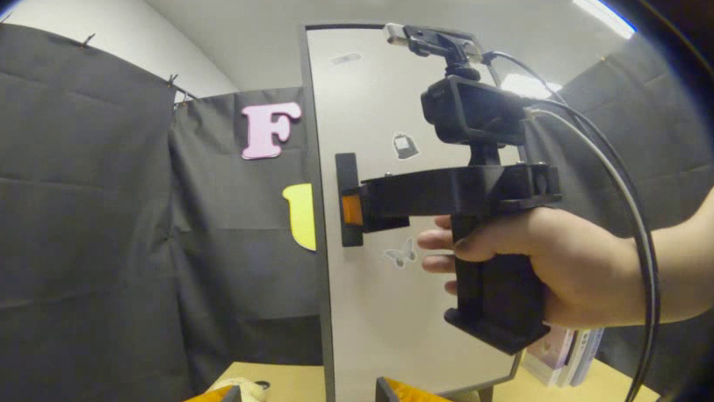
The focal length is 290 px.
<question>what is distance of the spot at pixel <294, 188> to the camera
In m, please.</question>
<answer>1.075</answer>
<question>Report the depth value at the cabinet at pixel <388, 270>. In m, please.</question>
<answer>0.411</answer>
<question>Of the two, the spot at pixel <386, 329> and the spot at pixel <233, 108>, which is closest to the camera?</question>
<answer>spot at pixel <386, 329></answer>
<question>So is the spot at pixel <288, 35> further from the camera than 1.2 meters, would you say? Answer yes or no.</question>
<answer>Yes.</answer>
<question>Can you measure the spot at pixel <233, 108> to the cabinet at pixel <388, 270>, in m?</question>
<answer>1.180</answer>
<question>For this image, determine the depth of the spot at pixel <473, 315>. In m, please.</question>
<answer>0.180</answer>
